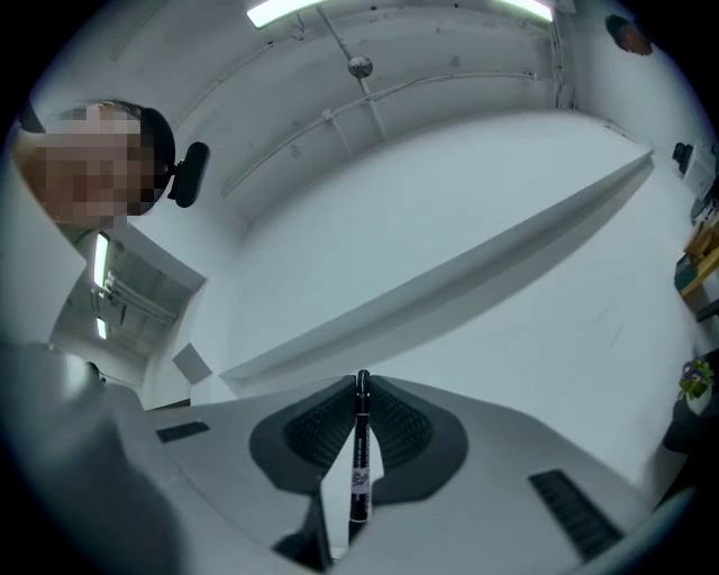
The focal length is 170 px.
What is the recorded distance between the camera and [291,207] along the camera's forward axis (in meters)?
1.369

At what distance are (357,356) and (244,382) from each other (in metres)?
0.747

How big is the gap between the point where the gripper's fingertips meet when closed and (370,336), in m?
0.562

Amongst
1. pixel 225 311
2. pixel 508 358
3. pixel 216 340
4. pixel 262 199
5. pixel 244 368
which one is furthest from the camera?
pixel 262 199

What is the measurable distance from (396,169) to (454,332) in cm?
103.6

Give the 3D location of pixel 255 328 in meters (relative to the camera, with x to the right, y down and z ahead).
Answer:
(-0.507, 0.186, 0.723)

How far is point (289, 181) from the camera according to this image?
1.536 metres

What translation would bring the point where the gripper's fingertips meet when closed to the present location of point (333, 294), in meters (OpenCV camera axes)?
(-0.098, -0.034, 0.509)

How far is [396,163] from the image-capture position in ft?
3.300

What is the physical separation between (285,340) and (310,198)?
3.850ft

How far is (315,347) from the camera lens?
2.341ft

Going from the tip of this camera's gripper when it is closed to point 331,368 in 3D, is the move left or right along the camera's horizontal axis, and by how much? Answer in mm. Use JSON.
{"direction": "left", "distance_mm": 113}

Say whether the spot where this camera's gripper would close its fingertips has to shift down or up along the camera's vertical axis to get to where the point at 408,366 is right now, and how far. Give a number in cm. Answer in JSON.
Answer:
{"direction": "down", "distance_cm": 20.9}

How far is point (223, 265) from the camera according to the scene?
1182 mm

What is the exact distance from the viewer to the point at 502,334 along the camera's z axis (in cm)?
44.9

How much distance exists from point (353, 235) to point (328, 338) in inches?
18.37

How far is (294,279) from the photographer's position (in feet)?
2.538

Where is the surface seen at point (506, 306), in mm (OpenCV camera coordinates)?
(502, 57, 483)

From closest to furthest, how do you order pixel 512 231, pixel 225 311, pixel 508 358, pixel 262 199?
pixel 508 358, pixel 512 231, pixel 225 311, pixel 262 199

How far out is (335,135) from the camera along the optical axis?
1.298m

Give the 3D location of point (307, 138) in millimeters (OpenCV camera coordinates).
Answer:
(-520, -1446, 1262)

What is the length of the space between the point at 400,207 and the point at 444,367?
0.680 metres

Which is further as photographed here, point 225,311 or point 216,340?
point 225,311

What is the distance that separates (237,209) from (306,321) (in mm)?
1846

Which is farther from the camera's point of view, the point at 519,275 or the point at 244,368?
the point at 244,368

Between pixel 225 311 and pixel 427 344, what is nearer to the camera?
pixel 427 344

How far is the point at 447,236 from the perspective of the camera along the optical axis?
0.534m
